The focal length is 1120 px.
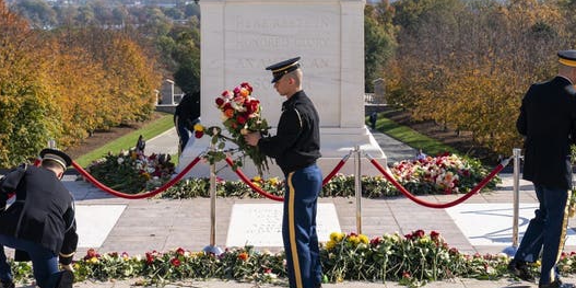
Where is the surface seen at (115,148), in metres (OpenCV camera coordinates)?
(-4.03, 0.10, 26.17)

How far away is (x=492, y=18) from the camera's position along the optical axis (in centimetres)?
5258

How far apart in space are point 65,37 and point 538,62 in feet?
63.6

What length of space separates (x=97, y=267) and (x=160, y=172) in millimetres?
4396

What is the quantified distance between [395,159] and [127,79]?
12.9 meters

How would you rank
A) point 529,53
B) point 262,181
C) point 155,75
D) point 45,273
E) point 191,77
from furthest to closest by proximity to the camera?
point 191,77 > point 155,75 > point 529,53 > point 262,181 > point 45,273

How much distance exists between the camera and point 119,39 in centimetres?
3859

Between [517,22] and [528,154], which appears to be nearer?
[528,154]

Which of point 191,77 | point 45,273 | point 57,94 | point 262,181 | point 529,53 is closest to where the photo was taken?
point 45,273

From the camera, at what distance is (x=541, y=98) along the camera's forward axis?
8.20m

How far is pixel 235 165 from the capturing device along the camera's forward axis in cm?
897

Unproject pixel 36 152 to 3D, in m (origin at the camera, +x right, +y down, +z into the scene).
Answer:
(-4.33, 0.15, 19.33)

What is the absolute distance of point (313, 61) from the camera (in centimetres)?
1331

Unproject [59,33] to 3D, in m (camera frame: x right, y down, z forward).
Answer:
(-9.79, -4.73, 48.05)

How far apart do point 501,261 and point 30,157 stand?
11.6 meters

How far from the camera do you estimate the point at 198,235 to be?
1057 cm

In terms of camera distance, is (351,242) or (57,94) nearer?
(351,242)

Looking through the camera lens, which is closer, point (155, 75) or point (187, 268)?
point (187, 268)

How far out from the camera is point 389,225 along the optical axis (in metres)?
11.1

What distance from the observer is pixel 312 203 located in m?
8.13

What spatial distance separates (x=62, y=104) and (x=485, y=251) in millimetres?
14375

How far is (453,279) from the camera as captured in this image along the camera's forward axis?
8845mm

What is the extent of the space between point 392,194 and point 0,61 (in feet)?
32.2
